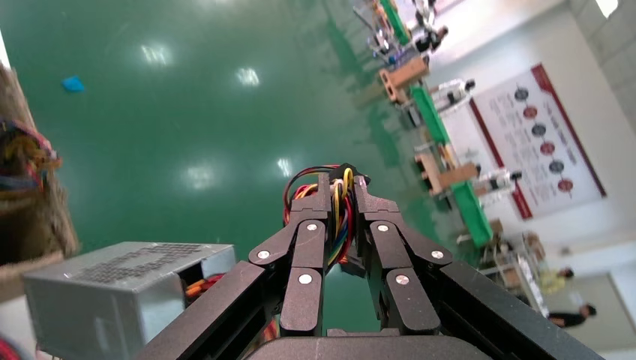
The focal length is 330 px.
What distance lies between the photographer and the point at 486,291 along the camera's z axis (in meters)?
0.08

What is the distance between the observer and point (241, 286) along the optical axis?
0.09 metres

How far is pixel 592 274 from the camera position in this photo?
492.0 cm

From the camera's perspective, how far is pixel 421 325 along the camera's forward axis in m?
0.07

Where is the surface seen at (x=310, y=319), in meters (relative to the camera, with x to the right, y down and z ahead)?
(-0.002, 0.031, 0.075)

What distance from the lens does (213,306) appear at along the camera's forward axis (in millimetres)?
80

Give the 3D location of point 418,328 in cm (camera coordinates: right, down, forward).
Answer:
(2.2, 3.2, 7.2)

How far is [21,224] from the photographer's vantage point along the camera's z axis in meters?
0.41

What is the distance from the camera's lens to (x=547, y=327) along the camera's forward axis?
0.07m

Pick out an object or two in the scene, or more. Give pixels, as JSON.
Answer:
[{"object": "power supply", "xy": [112, 289]}]

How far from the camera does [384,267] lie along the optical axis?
9.2 cm
